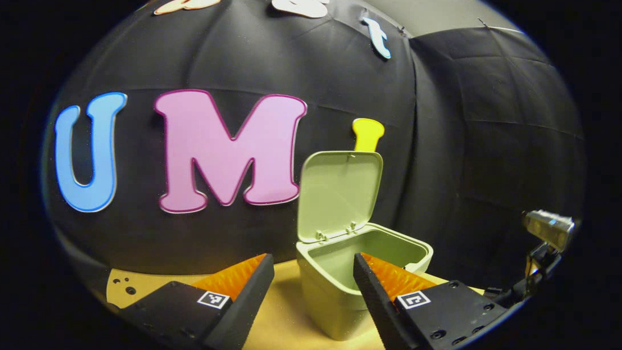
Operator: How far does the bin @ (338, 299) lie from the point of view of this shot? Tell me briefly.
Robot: It's roughly 8.3 inches from the lens.
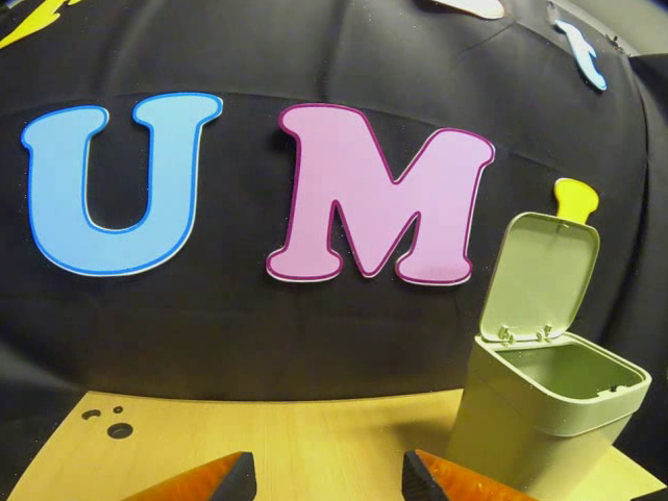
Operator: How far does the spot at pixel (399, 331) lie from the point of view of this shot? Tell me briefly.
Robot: It's roughly 23.3 inches from the lens.
